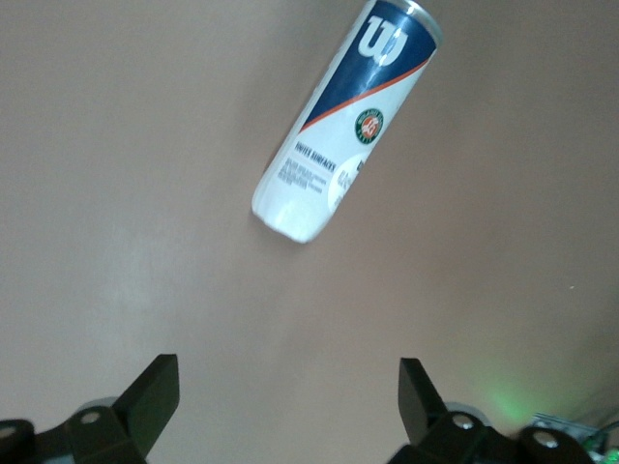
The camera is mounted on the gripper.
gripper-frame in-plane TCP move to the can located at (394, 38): 2.9 inches right / 8.1 inches up
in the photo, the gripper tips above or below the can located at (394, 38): below
